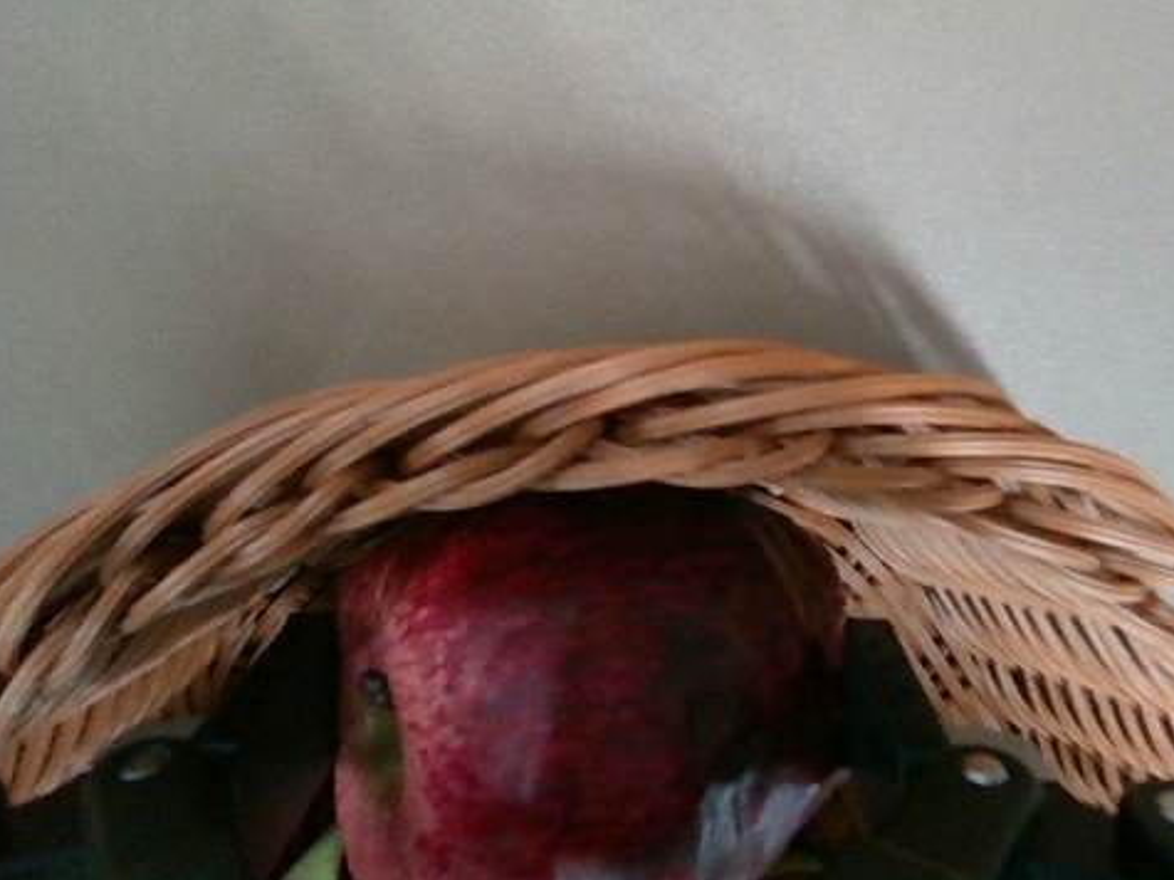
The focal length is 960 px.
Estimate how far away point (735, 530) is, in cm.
13.8
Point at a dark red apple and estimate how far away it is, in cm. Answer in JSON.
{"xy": [584, 695], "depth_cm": 12.0}
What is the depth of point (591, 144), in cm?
16.7
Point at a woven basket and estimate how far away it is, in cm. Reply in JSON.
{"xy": [599, 418], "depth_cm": 11.4}
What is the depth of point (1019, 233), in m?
0.181
